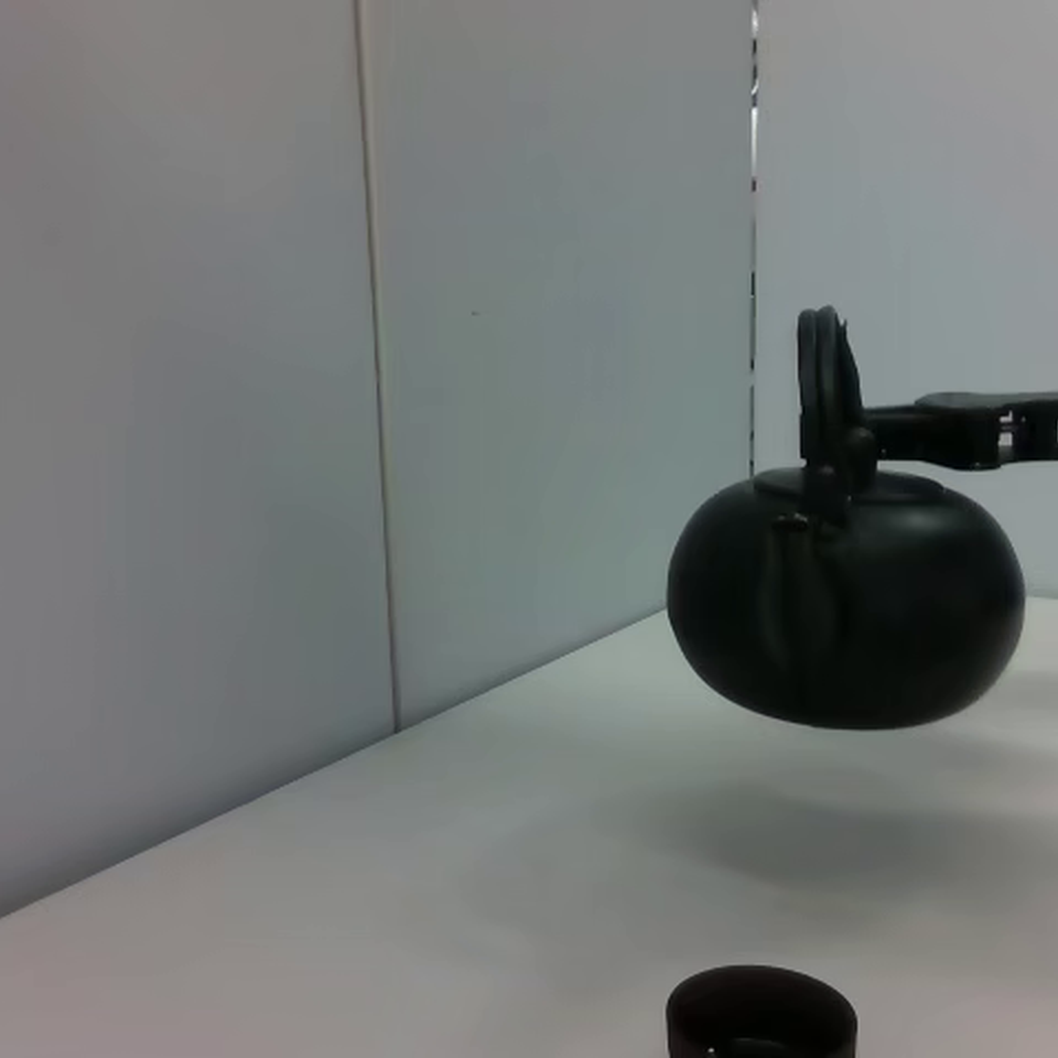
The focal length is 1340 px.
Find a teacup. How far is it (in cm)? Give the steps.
Pixel: (761, 1017)
Edges: (666, 1011), (854, 1011)
Apparent span = 854 - 666 = 188 px
Physical span ≈ 5.1 cm
Depth = focal length × physical span / apparent span = 1340 × 5.1 / 188 = 36.4 cm
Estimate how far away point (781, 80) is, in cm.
93.9
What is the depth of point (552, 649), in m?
0.804
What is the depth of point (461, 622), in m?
0.731
